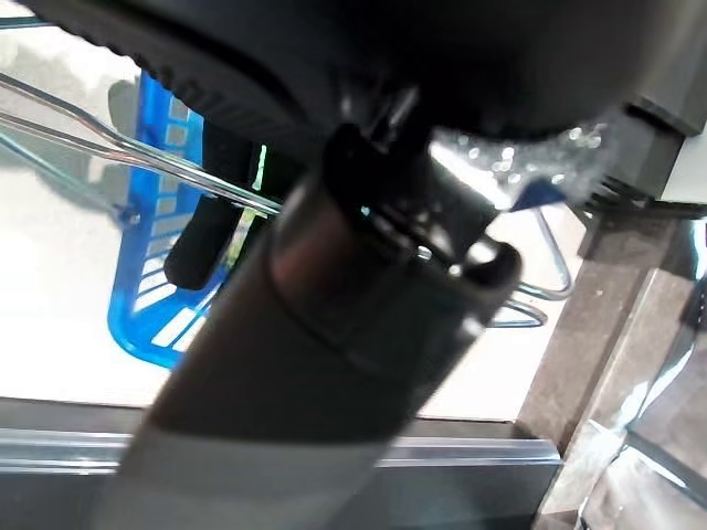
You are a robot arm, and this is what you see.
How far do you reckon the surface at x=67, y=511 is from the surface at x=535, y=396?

83.6 cm

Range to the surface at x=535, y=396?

75.9 cm

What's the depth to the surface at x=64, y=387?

46.3 cm

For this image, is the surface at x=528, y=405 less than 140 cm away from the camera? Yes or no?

yes

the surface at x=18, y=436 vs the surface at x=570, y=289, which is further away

the surface at x=570, y=289

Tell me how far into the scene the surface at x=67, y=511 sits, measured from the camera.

38.7 cm

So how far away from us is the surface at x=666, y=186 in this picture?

54.0 cm

